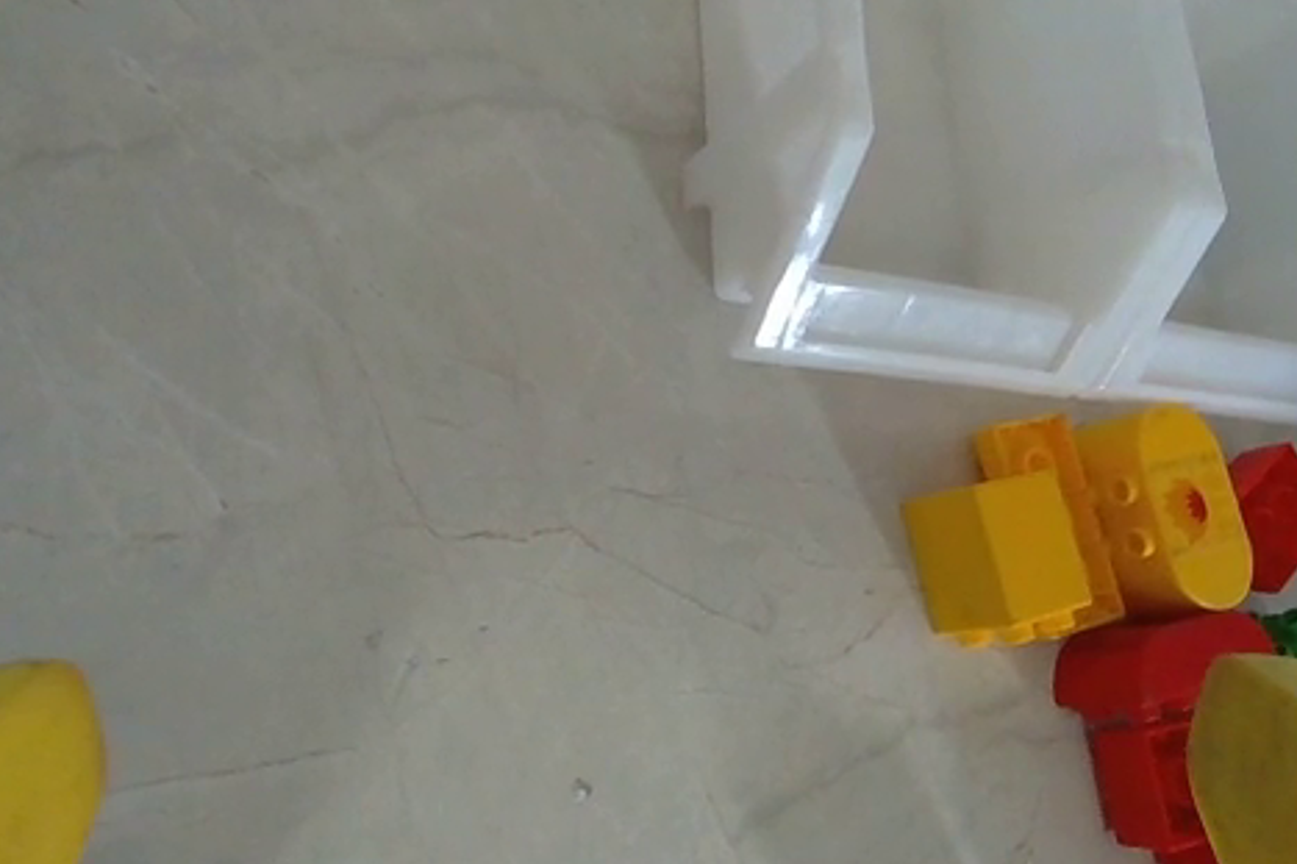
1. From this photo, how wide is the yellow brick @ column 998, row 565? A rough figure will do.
~4 centimetres
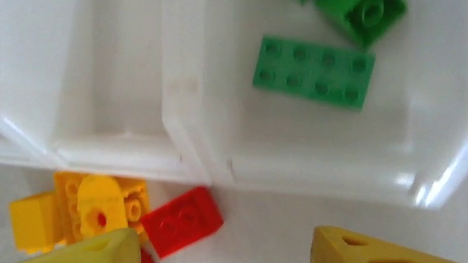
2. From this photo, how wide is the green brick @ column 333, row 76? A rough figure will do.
~3 centimetres
